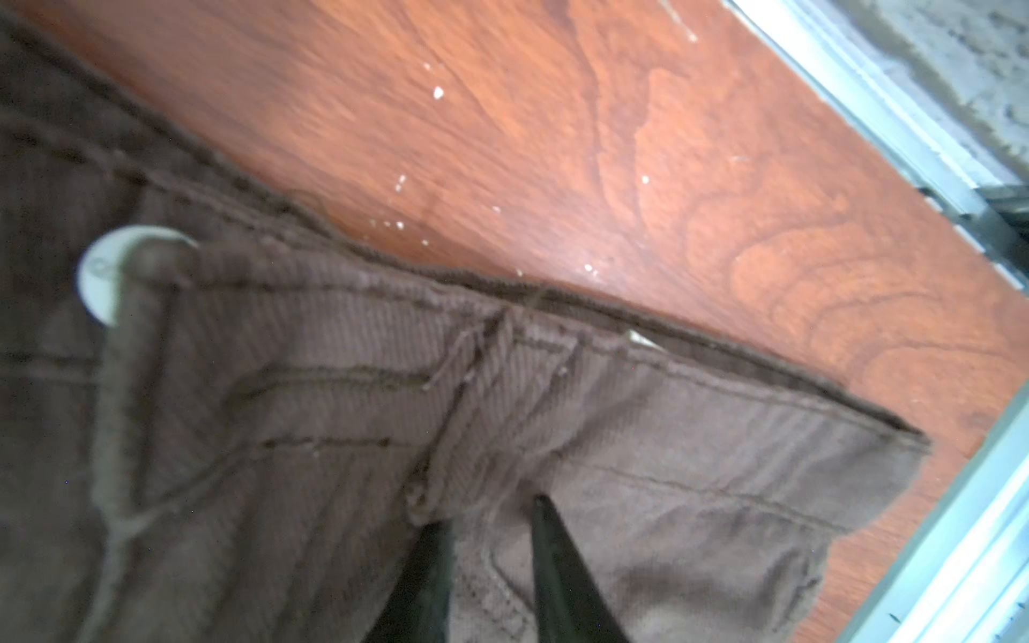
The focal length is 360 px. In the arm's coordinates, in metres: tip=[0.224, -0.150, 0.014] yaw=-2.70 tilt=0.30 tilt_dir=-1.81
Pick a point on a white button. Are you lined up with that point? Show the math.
White button: at (110, 272)
Where the gripper would land: (504, 523)
Error right in the picture ~ -0.068 m
Error up in the picture ~ 0.064 m
Picture right, in the arm's axes = (cos(yaw), sin(yaw)) = (cos(-2.70), sin(-2.70)) = (-0.904, -0.427)
Picture up, in the arm's axes = (-sin(yaw), cos(yaw)) = (0.427, -0.904)
Move = error right * picture right + error up * picture up = -0.068 * (-0.904, -0.427) + 0.064 * (0.427, -0.904) = (0.089, -0.029) m
Target = tip + move = (0.224, -0.150) + (0.089, -0.029) = (0.313, -0.179) m
Length of the move = sqrt(0.089**2 + (-0.029)**2) = 0.094 m
Lined up (within 0.02 m)? 0.094 >= 0.02, so no
